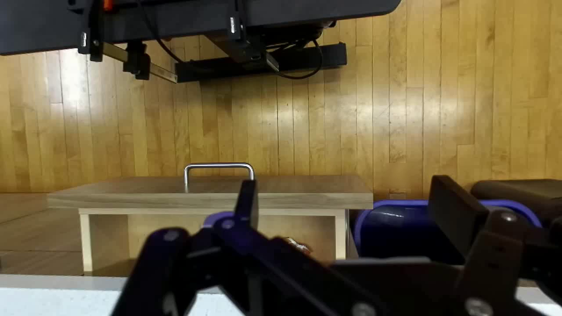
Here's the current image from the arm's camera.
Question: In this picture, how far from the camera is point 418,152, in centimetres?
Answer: 115.3 cm.

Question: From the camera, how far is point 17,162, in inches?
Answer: 52.8 in.

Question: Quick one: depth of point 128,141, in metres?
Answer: 1.279 m.

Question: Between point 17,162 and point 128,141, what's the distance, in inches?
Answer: 19.9 in.

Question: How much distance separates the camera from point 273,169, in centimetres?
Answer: 121.9 cm.

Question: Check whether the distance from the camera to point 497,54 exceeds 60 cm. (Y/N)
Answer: Y.

